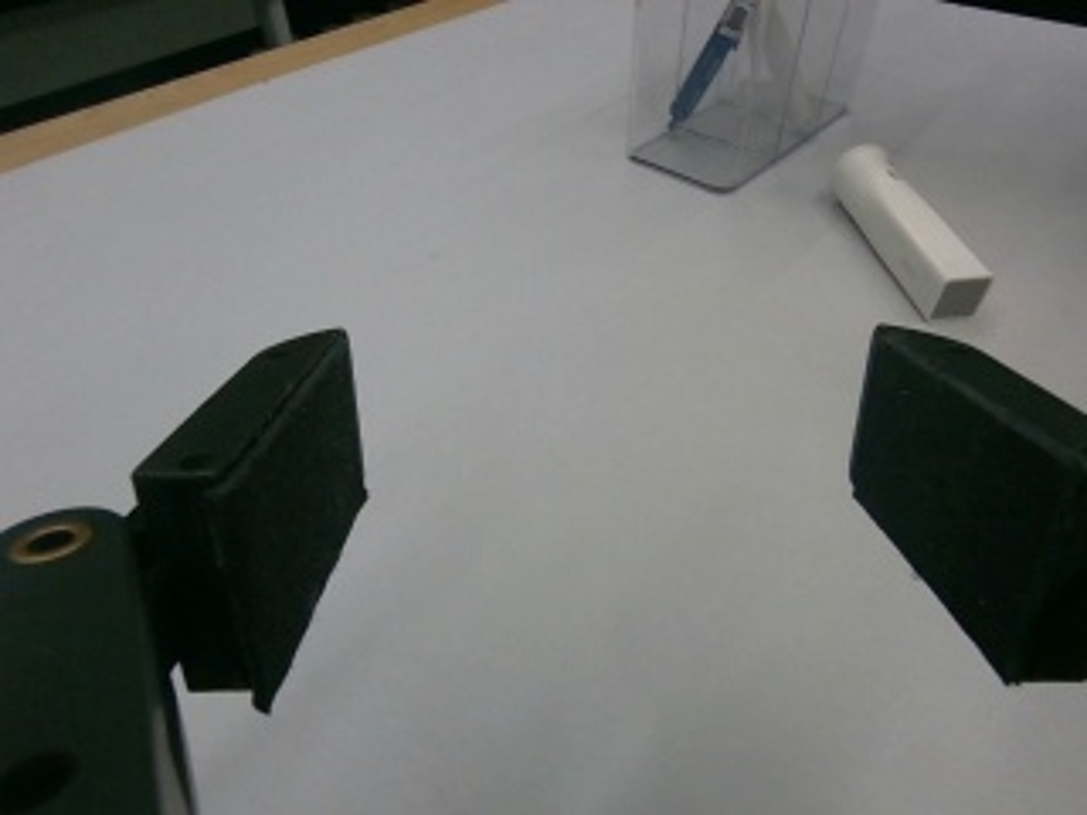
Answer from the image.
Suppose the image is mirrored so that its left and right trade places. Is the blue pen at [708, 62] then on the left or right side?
Left.
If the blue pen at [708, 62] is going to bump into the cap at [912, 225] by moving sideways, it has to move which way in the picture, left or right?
Right.
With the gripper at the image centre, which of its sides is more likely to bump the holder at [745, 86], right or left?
Right.
